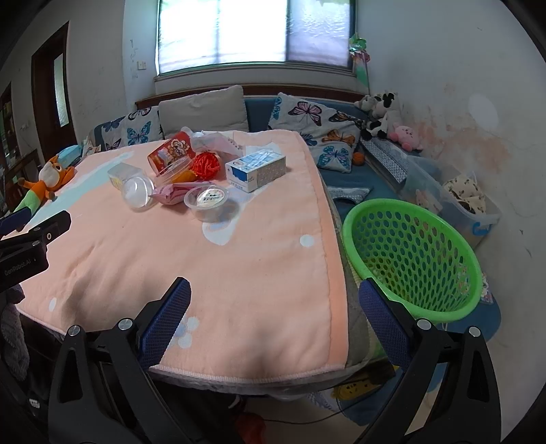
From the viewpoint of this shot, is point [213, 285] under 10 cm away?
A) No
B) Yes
A

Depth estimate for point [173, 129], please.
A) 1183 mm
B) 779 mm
A

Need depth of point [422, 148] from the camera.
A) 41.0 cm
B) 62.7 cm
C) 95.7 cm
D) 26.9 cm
C

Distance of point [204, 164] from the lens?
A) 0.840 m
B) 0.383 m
B

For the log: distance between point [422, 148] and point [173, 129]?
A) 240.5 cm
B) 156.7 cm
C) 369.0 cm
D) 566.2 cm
B

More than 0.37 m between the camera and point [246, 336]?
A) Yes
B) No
B

